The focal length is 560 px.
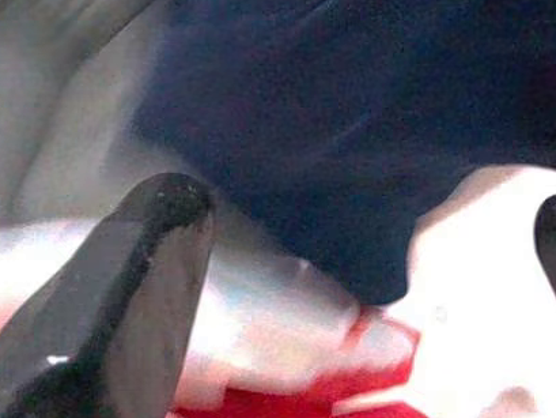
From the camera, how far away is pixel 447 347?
0.719 meters

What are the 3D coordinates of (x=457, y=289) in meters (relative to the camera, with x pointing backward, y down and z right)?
(-0.735, 0.110, 0.246)

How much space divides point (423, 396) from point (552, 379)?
173mm

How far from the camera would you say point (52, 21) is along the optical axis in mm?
968

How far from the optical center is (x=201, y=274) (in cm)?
9.9

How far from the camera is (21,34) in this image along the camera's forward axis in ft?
3.280

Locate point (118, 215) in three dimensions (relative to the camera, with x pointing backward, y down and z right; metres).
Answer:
(-0.083, 0.001, -0.023)

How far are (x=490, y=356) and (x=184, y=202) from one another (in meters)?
0.676

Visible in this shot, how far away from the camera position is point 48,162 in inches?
34.89

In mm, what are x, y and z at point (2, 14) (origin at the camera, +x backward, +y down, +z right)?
(-978, -338, -475)

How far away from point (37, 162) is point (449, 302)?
671 millimetres

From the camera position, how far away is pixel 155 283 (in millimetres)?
73

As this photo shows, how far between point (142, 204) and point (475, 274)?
706 mm

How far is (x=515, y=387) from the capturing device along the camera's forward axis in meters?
0.642

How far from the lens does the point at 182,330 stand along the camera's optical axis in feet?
0.298

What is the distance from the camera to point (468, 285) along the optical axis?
0.726 metres
